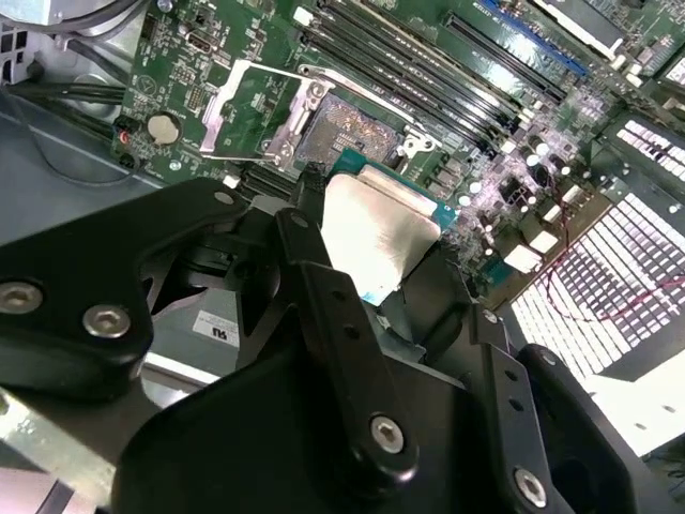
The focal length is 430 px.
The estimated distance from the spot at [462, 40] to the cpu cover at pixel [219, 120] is 0.160 m.
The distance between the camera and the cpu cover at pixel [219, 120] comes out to 0.281 m.
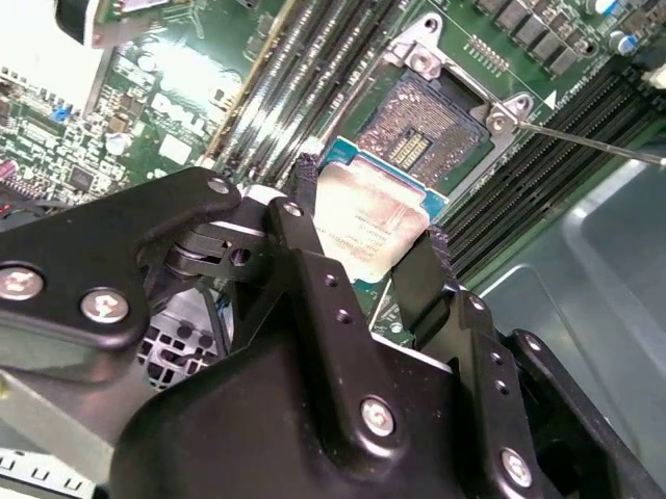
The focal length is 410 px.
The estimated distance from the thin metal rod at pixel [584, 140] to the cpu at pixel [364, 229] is 0.089 m.
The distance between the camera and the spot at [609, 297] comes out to 0.177 m.
